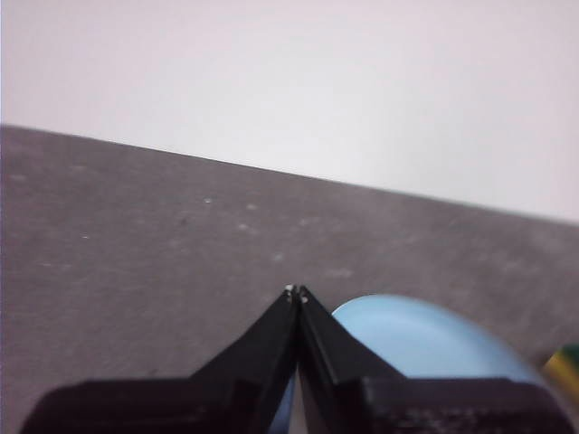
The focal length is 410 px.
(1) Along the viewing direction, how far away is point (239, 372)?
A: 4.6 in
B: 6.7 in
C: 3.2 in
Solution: C: 3.2 in
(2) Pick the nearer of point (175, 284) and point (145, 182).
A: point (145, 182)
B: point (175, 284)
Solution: B: point (175, 284)
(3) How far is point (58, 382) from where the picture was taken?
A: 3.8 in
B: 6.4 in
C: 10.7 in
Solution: C: 10.7 in
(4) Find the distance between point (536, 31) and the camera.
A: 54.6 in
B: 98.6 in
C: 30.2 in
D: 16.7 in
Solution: C: 30.2 in
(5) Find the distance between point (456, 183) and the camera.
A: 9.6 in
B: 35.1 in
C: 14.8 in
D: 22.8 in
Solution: B: 35.1 in
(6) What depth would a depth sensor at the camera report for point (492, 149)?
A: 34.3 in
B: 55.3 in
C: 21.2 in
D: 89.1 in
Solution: A: 34.3 in
